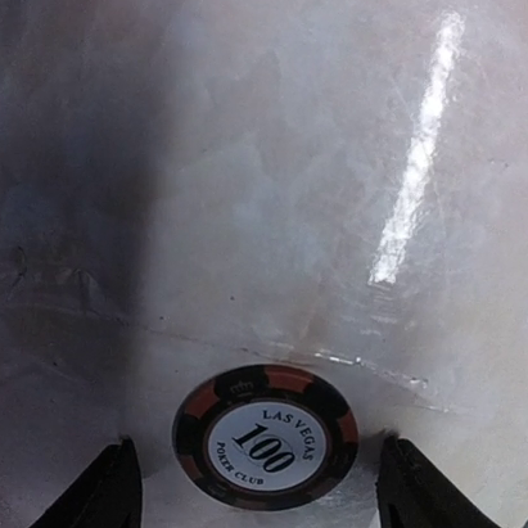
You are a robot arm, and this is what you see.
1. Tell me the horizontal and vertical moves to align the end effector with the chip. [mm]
2 mm to the right and 8 mm up
